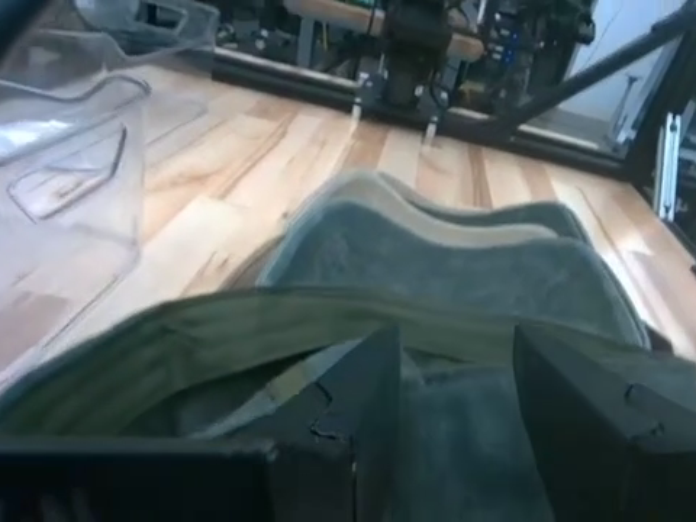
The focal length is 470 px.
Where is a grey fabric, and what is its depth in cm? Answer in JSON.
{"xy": [545, 280], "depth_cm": 26.1}
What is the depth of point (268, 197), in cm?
40.8
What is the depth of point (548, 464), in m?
0.086
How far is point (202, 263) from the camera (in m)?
0.313
